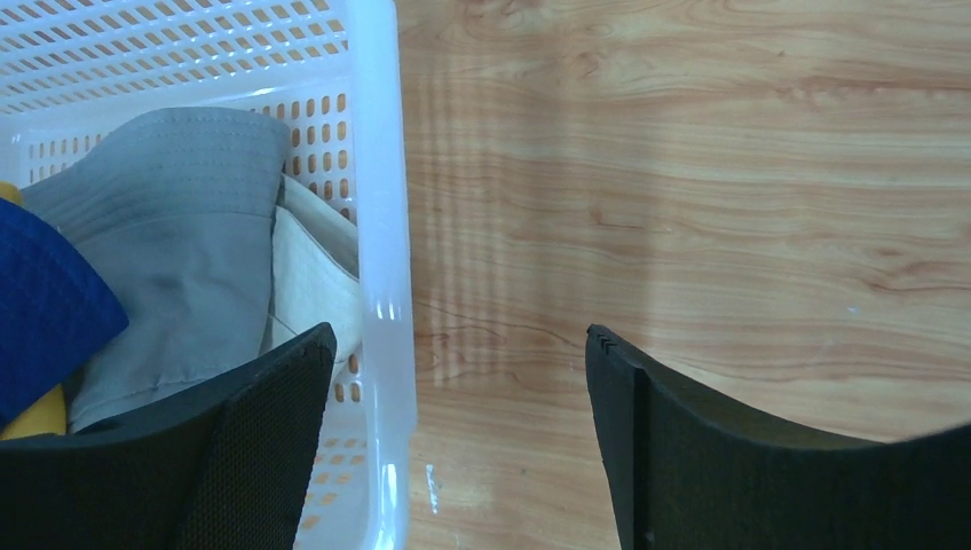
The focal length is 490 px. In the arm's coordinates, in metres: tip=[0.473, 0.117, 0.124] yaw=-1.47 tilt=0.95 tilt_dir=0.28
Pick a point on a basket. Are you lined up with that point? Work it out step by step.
Basket: at (105, 60)
Going straight down, the gripper lands at: (519, 321)
Gap right in the image ~ -0.216 m
Gap up in the image ~ 0.138 m
Image right, in the arm's axes = (cos(yaw), sin(yaw)) = (cos(-1.47), sin(-1.47)) = (0.101, -0.995)
Image up, in the arm's axes = (-sin(yaw), cos(yaw)) = (0.995, 0.101)
Move = gap right * image right + gap up * image up = -0.216 * (0.101, -0.995) + 0.138 * (0.995, 0.101) = (0.115, 0.229) m
Target = tip + move = (0.473, 0.117) + (0.115, 0.229) = (0.588, 0.346) m
Distance to move = sqrt(0.115**2 + 0.229**2) = 0.256 m
Lined up (within 0.02 m)? 0.256 >= 0.02, so no
